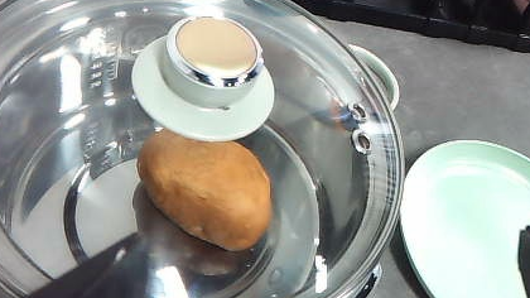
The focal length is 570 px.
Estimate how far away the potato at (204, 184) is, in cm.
35.1
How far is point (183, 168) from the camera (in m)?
0.336
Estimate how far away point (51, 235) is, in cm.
35.4
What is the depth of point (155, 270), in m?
0.369
